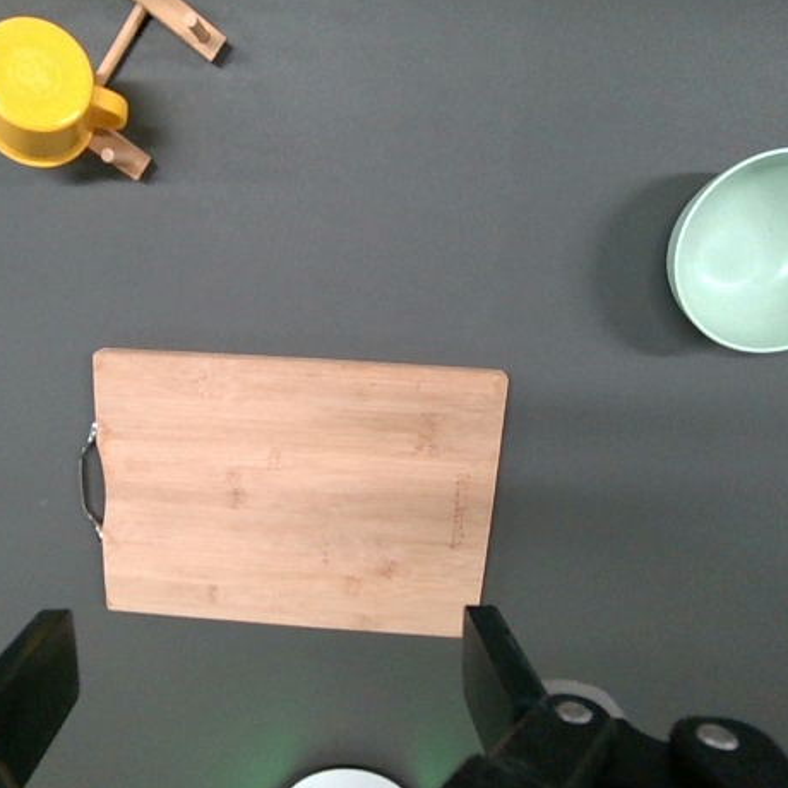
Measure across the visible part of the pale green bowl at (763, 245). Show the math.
Actual size ~ 13.3 cm
Edge pixels: (762, 155), (762, 352)
Size in the image = 352 - 155 = 197 px
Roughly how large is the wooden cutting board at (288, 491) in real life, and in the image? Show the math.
Actual size ~ 32.3 cm
Edge pixels: (104, 481), (491, 504)
Size in the image = sqrt((491 - 104)**2 + (504 - 481)**2) = 388 px
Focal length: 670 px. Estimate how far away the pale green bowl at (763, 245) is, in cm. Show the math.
Distance from the camera = focal length * actual size / size in the image = 670 * 13.3 / 197 = 45.2 cm
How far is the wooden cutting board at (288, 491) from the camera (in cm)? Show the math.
Distance from the camera = focal length * actual size / size in the image = 670 * 32.3 / 388 = 55.8 cm
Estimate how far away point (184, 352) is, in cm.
53.6
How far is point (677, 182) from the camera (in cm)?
48.2
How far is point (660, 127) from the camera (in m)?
0.47
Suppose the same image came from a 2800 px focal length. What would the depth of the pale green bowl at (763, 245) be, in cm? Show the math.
Distance from the camera = focal length * actual size / size in the image = 2800 * 13.3 / 197 = 189.0 cm
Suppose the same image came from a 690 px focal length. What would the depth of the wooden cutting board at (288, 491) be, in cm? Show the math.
Distance from the camera = focal length * actual size / size in the image = 690 * 32.3 / 388 = 57.4 cm
